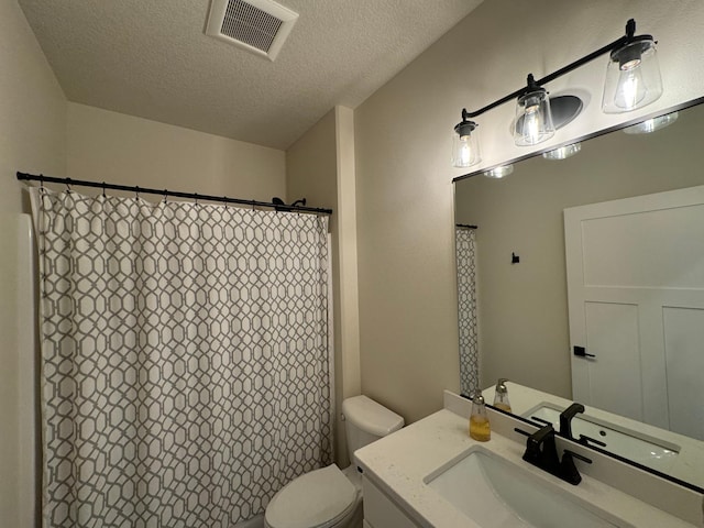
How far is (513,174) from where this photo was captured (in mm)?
1039

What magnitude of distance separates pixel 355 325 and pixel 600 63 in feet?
5.16

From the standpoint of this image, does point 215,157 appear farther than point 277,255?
Yes

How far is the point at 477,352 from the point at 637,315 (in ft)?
1.73

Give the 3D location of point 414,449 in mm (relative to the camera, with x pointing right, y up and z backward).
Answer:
(219, -654, -967)

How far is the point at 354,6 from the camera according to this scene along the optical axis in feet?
3.65

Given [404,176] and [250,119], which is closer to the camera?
[404,176]

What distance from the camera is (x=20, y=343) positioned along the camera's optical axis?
1063 millimetres

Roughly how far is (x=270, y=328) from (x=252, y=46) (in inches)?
56.6

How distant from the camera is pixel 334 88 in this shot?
1.61 m

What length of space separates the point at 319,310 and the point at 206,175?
1.35 metres

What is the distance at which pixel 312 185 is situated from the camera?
2.01 m

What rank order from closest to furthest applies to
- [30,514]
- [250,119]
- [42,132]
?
1. [30,514]
2. [42,132]
3. [250,119]

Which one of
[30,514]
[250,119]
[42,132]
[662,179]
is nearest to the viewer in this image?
[662,179]

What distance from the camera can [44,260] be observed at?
3.67 ft

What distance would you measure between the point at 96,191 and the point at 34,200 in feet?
2.43

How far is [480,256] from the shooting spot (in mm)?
1158

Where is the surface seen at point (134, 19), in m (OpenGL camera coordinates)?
(-0.91, 1.02, -1.14)

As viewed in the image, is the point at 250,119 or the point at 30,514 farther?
the point at 250,119

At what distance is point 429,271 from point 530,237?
0.45 metres

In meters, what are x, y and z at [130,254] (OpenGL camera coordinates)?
(-1.04, 0.04, -1.29)

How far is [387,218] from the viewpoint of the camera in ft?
5.09

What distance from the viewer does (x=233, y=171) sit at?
7.16ft
